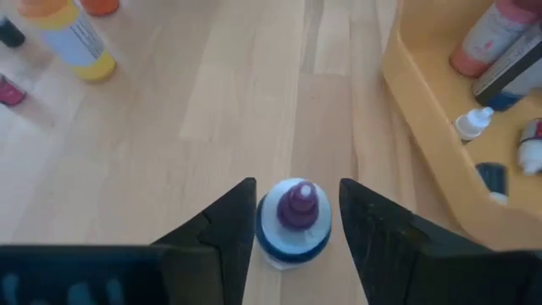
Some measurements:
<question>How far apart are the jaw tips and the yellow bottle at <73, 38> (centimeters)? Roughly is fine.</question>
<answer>I estimate 21 centimeters.</answer>
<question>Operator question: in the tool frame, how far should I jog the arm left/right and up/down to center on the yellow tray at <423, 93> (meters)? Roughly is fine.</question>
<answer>Aligning the claw with the yellow tray at <423, 93> in gripper coordinates takes 0.09 meters to the right and 0.03 meters up.</answer>
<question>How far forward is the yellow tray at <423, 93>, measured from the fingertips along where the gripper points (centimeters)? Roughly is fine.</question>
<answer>Something like 9 centimeters.</answer>
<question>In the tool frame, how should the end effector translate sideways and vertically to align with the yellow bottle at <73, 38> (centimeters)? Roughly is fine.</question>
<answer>Move the gripper 16 centimeters to the left and 6 centimeters up.</answer>
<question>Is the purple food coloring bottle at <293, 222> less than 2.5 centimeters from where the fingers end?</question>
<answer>Yes</answer>
